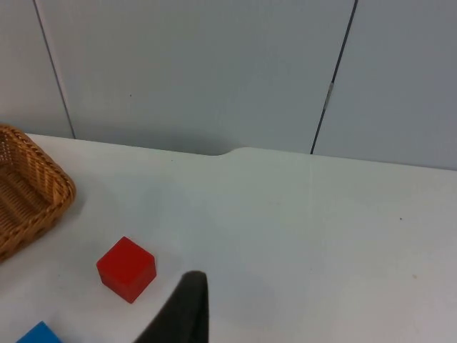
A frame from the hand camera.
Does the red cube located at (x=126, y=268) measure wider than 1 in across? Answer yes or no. yes
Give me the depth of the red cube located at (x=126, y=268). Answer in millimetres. 509 mm
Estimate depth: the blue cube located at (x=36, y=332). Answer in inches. 17.9 in
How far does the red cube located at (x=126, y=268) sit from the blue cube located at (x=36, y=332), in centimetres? 11.1 cm
